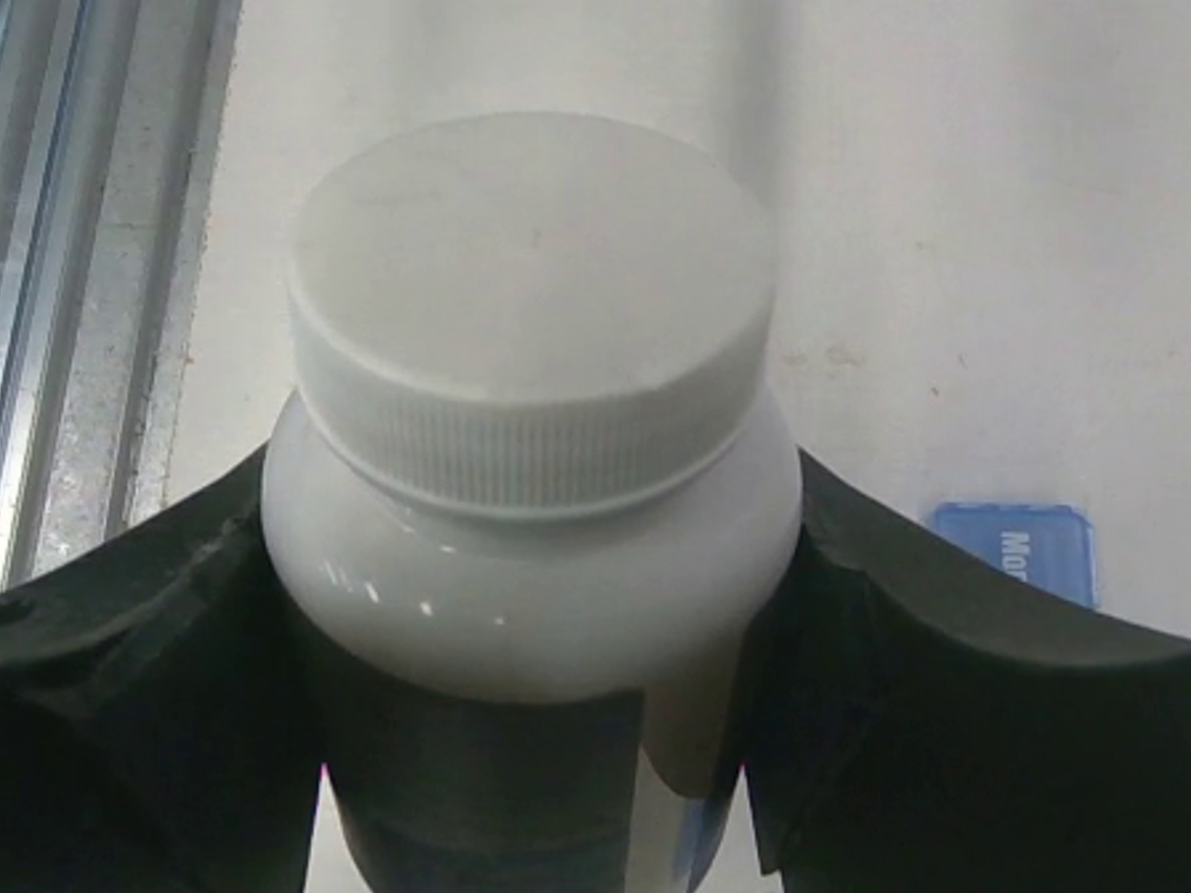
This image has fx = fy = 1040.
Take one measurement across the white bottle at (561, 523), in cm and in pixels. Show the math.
Real size ≈ 4.9 cm
Opposite edges: (264, 523), (798, 523)
Size in pixels = 798 - 264 = 534 px
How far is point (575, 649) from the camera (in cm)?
8.4
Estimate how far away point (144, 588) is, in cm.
8.4
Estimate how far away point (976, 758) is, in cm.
6.0
